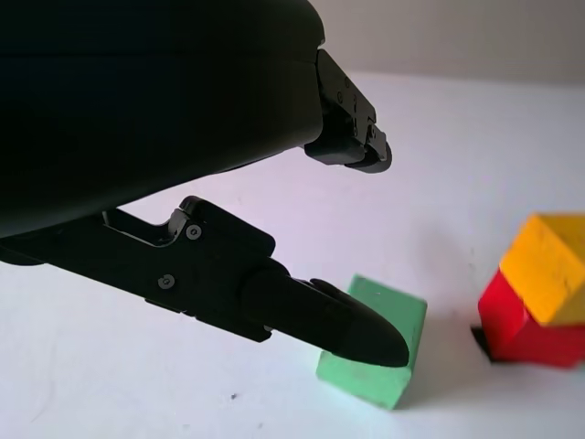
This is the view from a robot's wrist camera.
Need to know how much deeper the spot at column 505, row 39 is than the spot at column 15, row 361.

~0.297 m

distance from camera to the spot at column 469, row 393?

~0.219 m

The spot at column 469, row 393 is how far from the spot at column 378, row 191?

~0.196 m

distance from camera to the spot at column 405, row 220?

~0.327 m

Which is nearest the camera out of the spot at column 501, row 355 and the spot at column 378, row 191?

the spot at column 501, row 355

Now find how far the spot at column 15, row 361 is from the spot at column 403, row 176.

~0.356 m

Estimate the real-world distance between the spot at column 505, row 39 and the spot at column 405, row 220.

~0.371 m

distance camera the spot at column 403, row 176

~0.383 m

